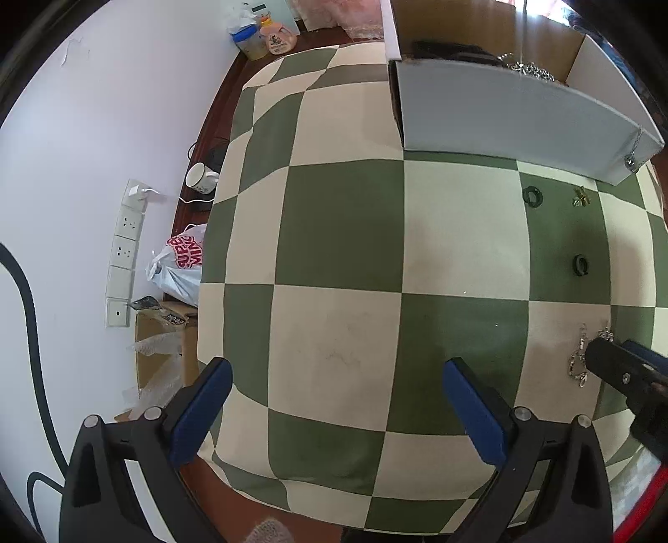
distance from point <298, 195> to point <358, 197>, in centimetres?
Estimated: 3.9 centimetres.
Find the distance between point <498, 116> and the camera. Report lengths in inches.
Roughly 3.4 inches from the viewpoint.
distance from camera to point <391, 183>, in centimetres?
Approximately 13.9 centimetres.
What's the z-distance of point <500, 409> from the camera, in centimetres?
Somewhere near 6.6 centimetres.
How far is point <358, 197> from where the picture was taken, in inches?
5.7 inches from the camera.
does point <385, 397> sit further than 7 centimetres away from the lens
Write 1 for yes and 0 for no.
1
